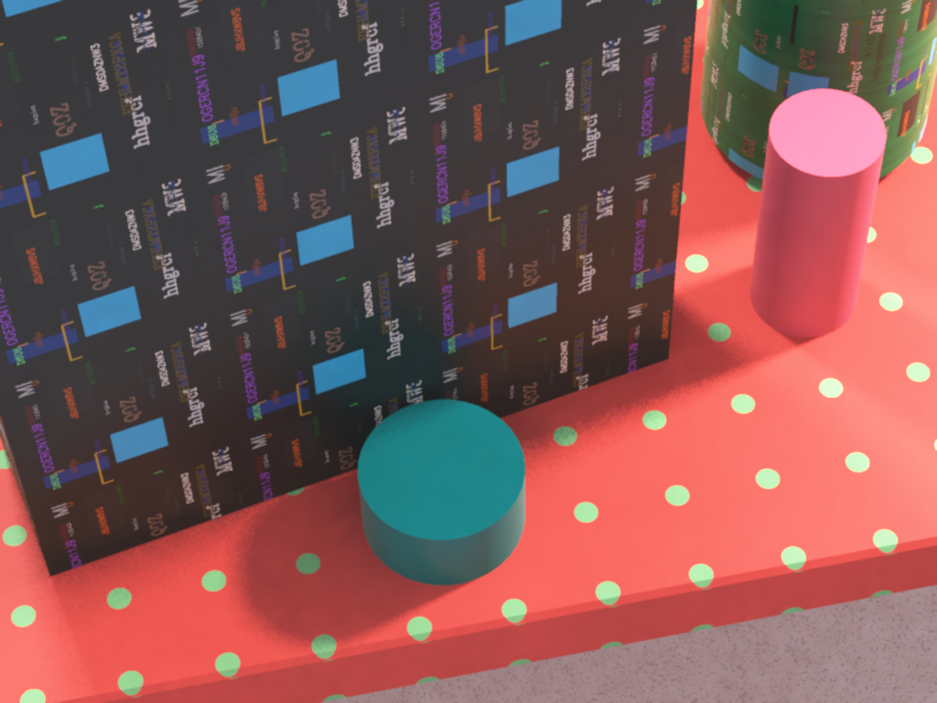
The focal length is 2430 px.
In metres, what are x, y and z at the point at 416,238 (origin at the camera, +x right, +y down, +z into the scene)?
(-0.015, -0.033, 0.703)

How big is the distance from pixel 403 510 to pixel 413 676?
0.059m

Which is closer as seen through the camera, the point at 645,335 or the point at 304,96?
the point at 304,96

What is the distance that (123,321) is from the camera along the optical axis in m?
0.679

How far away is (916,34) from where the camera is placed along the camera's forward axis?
789mm

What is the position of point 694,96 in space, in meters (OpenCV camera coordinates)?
(0.082, -0.092, 0.876)

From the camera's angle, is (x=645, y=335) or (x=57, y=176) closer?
(x=57, y=176)

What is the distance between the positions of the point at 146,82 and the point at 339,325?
0.435ft

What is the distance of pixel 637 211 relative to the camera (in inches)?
28.95

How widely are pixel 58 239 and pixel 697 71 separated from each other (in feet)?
1.039

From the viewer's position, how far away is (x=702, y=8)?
2.958 ft

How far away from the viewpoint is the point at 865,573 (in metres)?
0.771

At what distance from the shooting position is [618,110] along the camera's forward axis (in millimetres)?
693

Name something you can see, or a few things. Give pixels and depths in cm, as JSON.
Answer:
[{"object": "cylinder", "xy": [442, 492], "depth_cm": 74.7}]

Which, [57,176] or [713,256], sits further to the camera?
[713,256]

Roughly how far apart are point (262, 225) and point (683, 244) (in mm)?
211

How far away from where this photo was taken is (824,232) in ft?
2.515

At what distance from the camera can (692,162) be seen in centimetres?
85.8
